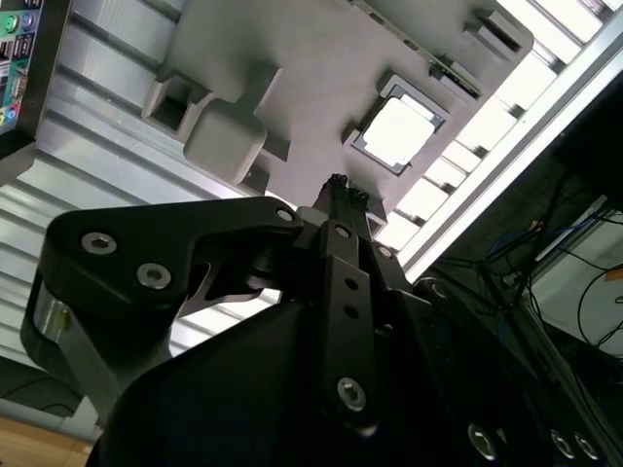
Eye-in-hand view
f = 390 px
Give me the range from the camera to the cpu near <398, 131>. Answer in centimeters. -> Approximately 29.1 centimeters.
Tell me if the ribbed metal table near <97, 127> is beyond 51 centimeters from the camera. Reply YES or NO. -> NO
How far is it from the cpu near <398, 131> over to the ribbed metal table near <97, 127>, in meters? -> Around 0.243 meters, point to point.
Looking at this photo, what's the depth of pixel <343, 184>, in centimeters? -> It's 17.0 centimeters away.
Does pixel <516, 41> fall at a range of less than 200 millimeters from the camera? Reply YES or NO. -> NO
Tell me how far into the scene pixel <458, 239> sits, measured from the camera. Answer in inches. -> Estimated at 53.6 inches.
